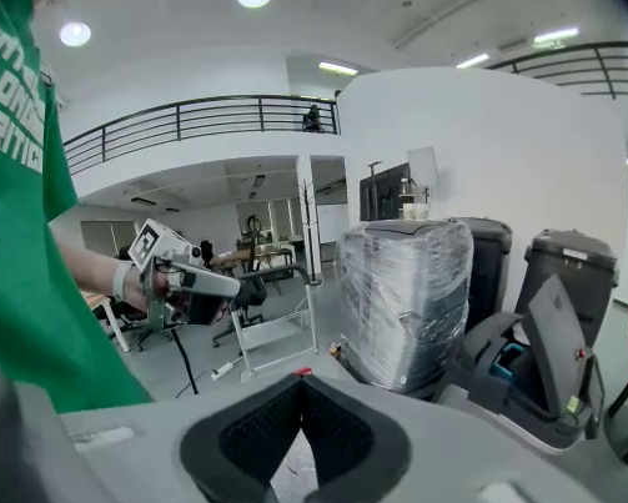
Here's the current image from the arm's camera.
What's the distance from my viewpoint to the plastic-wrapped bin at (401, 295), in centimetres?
78.5 cm
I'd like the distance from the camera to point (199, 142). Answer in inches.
110.6 in
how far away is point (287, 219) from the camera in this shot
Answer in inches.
233.6 in
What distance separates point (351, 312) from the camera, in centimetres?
111.6 cm
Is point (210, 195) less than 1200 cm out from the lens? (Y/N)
Y
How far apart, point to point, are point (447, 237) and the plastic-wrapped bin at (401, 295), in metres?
0.312 m
